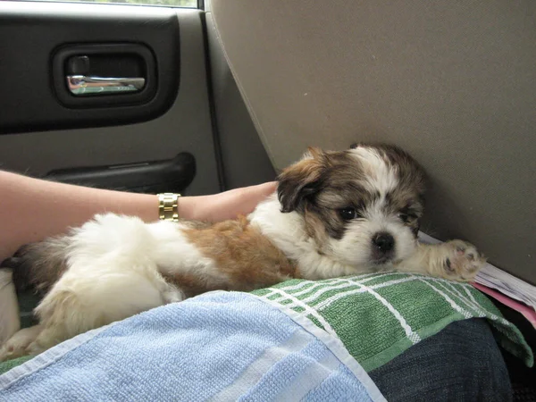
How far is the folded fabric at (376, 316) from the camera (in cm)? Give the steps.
Edges: (253, 292), (533, 362)
Physical size ≈ 18.4 cm
Apparent size = √((533 − 253)² + (362 − 292)²) = 289 px
Focal length ≈ 530 px
Depth = focal length × physical size / apparent size = 530 × 18.4 / 289 = 33.7 cm
